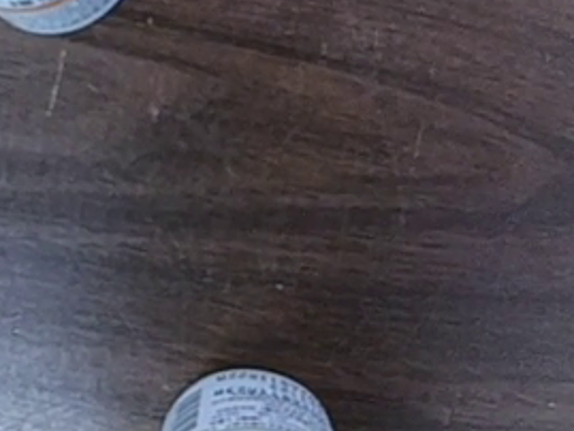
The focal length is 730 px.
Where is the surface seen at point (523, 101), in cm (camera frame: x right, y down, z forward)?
(4.8, -2.3, 14.1)

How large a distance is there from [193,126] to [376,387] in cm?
6.3

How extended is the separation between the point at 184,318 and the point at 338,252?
32 millimetres

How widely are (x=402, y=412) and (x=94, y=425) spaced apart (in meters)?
0.062

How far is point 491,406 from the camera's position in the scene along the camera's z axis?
0.146 m

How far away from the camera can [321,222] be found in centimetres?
13.9

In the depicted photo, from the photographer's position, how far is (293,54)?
0.135m

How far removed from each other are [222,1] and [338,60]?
0.98 inches

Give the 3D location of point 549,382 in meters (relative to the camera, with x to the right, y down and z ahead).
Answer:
(0.057, 0.036, 0.147)

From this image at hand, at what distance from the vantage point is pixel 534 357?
0.146 m

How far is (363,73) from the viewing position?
13.7 centimetres

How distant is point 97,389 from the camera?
137 millimetres

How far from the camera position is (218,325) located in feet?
0.454

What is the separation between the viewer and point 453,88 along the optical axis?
13.9 centimetres

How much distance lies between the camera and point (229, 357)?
0.139 meters

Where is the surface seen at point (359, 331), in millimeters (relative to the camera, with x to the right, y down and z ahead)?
(14, 23, 141)

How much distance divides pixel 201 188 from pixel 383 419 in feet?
0.194
